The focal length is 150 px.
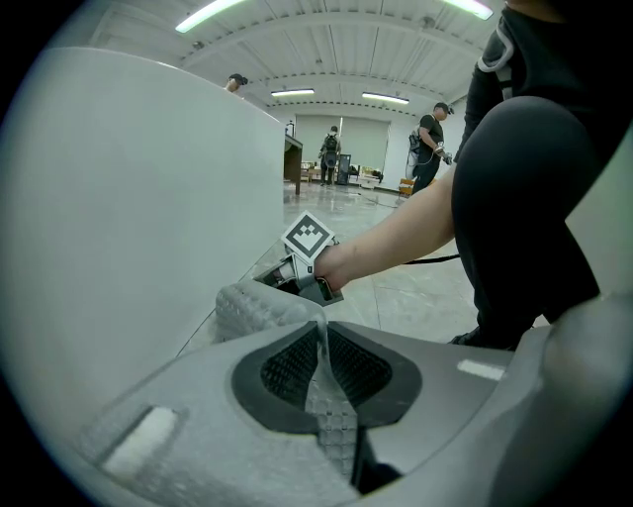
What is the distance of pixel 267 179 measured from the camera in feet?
1.88

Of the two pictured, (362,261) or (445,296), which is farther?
(445,296)

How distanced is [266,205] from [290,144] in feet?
4.79

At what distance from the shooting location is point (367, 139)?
14.373 feet

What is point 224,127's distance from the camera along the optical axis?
273 millimetres

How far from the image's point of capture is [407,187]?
3.94 meters

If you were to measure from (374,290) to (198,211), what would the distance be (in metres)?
0.58

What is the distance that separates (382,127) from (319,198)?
4.67 metres

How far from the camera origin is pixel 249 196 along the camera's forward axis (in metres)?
0.48

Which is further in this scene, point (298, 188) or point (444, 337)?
point (298, 188)

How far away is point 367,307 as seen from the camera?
1.437 ft

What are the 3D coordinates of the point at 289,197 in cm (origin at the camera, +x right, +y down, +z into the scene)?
(-39.7, -72.5, 194.9)

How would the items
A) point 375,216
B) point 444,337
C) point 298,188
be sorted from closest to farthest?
point 444,337 → point 375,216 → point 298,188

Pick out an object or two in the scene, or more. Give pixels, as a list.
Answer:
- mat [252,308]

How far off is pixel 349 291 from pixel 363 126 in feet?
19.77

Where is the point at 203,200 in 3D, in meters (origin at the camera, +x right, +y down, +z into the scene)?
(-0.270, -0.118, 0.289)

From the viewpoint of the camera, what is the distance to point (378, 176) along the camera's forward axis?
15.850 feet

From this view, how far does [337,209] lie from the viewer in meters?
1.54
